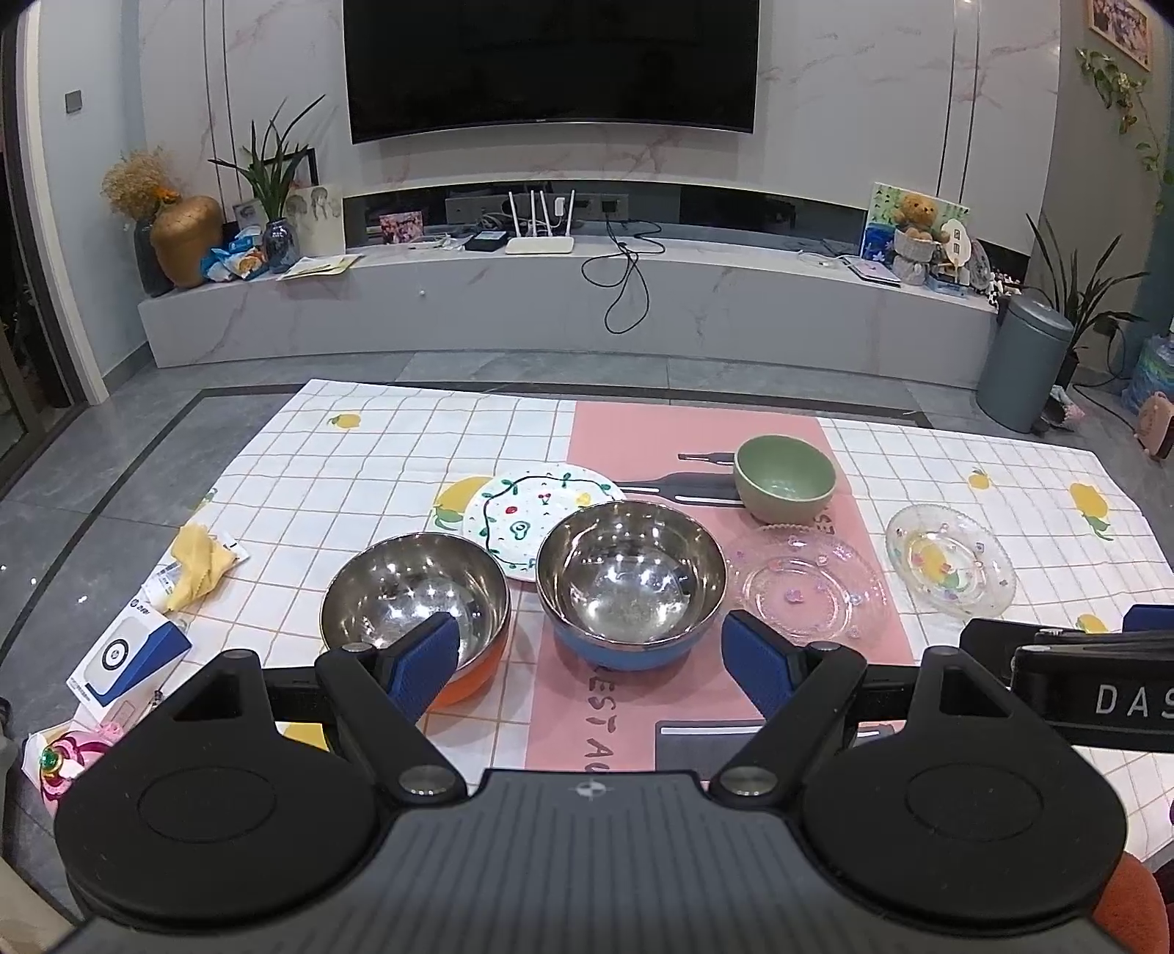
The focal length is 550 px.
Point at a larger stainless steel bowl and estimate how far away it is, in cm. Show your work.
Position in the image: (629, 574)
Endpoints: (537, 585), (724, 585)
Apparent span = 724 - 537 = 187 px
Physical span ~ 12.3 cm
Distance = focal length * physical span / apparent span = 550 * 12.3 / 187 = 36.2 cm
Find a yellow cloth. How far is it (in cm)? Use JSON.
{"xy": [205, 561], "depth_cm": 40.0}
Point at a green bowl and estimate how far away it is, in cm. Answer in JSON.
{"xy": [784, 478], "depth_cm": 49.6}
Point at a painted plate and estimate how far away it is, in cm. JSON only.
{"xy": [947, 558], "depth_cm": 43.9}
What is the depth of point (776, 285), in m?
1.406
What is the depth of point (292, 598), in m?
0.409
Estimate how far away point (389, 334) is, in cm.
158.1
